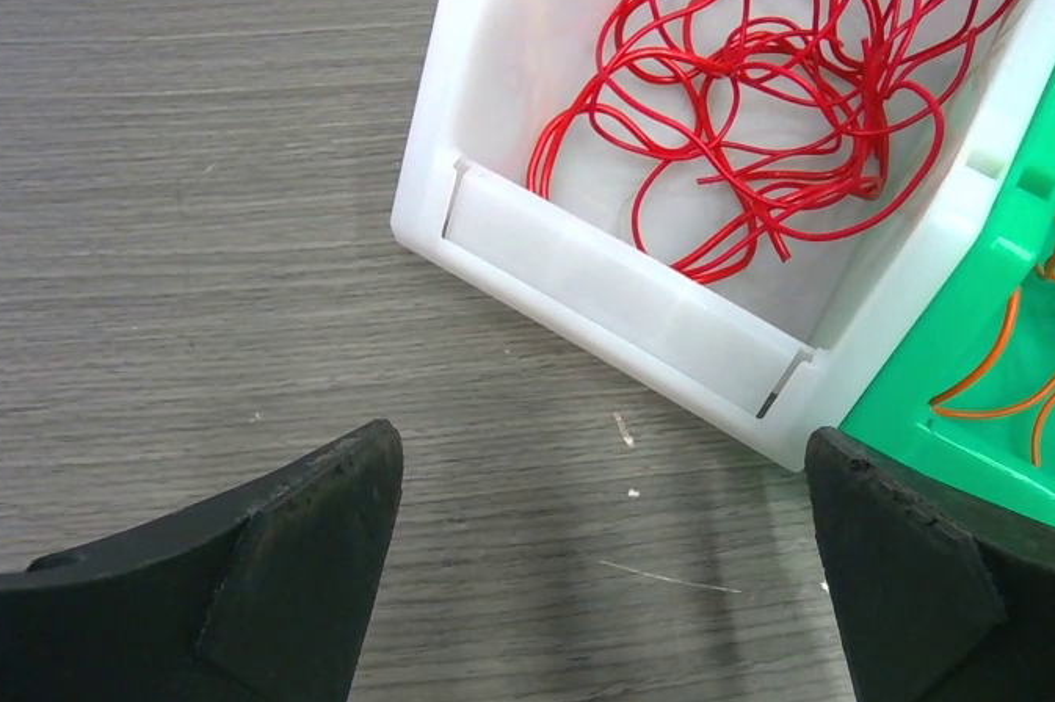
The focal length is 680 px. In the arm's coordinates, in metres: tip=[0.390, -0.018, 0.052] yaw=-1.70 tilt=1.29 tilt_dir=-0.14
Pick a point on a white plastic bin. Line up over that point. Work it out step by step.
White plastic bin: pixel (761, 347)
Where the gripper would land: (601, 480)
Offset right in the image ~ 0.035 m
Offset up in the image ~ 0.020 m
Image right, in the arm's axes = (cos(yaw), sin(yaw)) = (cos(-1.70), sin(-1.70)) = (-0.129, -0.992)
Image up, in the arm's axes = (-sin(yaw), cos(yaw)) = (0.992, -0.129)
Move = offset right * image right + offset up * image up = 0.035 * (-0.129, -0.992) + 0.020 * (0.992, -0.129) = (0.015, -0.037) m
New position = tip + move = (0.390, -0.018) + (0.015, -0.037) = (0.405, -0.055) m
Length of the move = sqrt(0.015**2 + (-0.037)**2) = 0.040 m
Lined up to begin with (within 0.02 m)? 0.040 >= 0.02, so no
